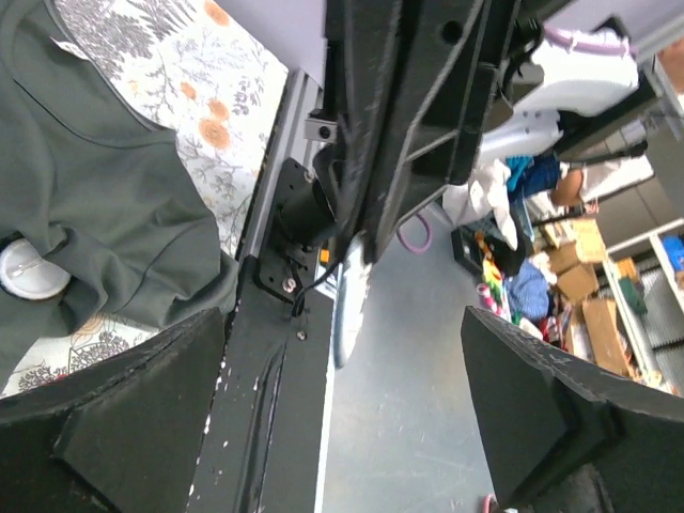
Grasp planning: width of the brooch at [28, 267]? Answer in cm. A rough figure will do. Best guess: 3 centimetres.
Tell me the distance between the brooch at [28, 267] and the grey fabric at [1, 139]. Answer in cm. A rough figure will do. Close to 10 centimetres.
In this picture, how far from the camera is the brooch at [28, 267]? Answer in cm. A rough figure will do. It's 30 centimetres away.
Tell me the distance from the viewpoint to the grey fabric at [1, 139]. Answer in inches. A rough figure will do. Approximately 12 inches.
